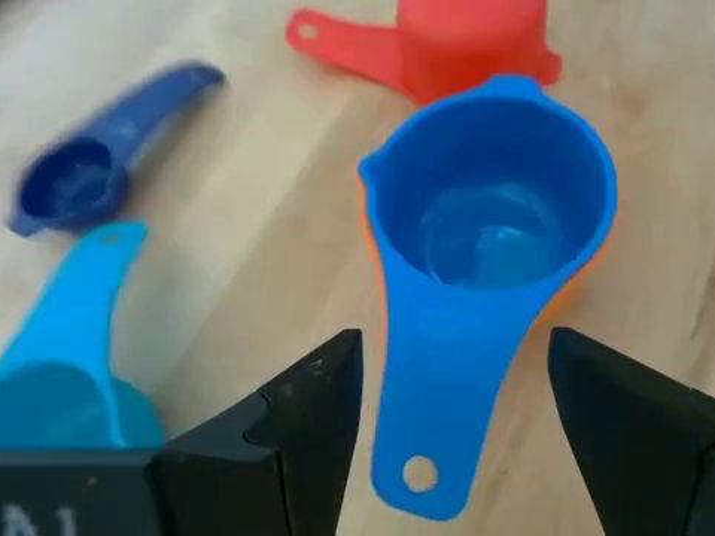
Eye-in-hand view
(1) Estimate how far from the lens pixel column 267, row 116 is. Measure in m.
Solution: about 0.272m
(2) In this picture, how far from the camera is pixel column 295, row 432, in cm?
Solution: about 6.7cm
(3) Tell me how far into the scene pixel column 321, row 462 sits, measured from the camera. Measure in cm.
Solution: about 7.8cm
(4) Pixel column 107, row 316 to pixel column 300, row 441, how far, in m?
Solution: about 0.154m
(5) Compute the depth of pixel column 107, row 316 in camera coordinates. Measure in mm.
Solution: about 195mm
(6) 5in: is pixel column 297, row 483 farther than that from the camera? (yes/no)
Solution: no
